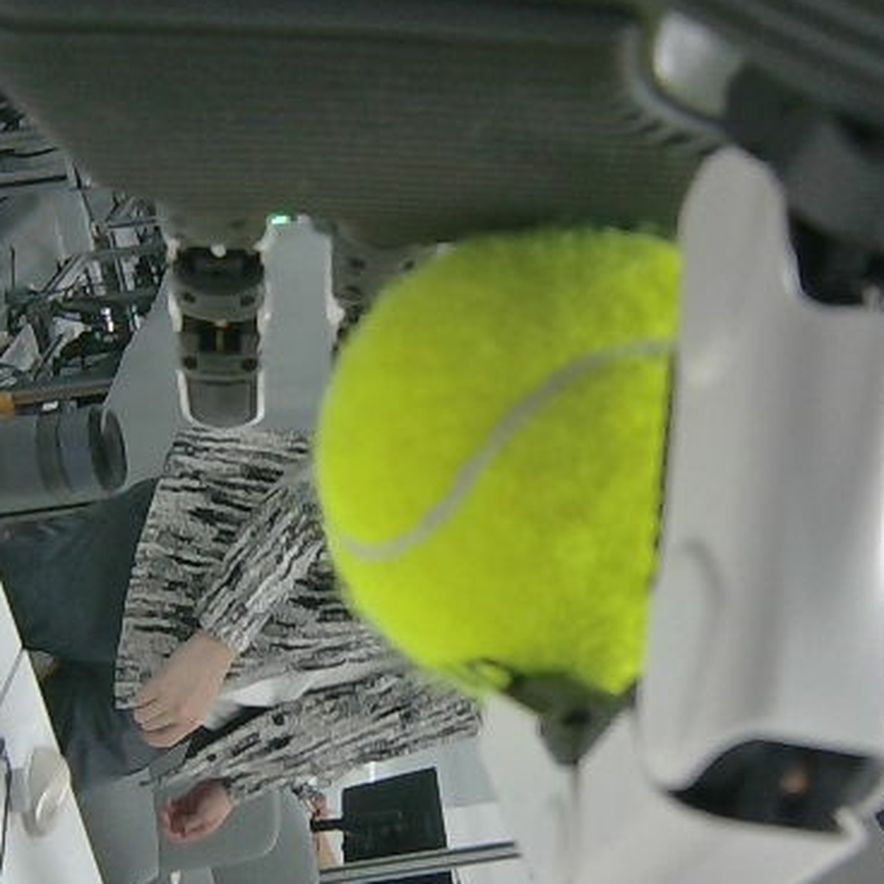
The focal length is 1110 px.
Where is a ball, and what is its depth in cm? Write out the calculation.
Location: (512, 457)
Edge pixels: (468, 692), (508, 237)
Size in pixels = √((508 − 468)² + (692 − 237)²) = 457 px
Real size ≈ 4.5 cm
Distance = focal length × real size / size in pixels = 1110 × 4.5 / 457 = 10.9 cm
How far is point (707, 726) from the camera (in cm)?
7.3
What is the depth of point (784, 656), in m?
0.071
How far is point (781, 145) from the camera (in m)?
0.065
